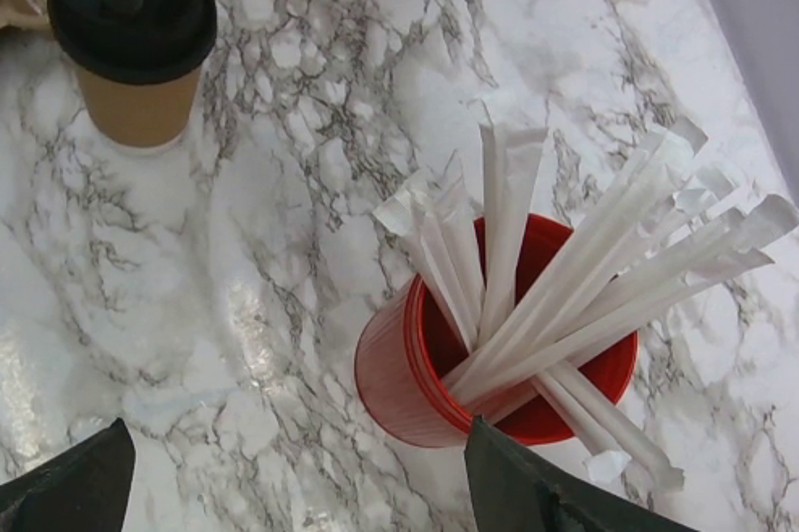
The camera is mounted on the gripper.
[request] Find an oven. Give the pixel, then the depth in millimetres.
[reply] This photo doesn't show any oven.
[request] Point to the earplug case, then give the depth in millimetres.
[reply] I can't find the earplug case in this picture.
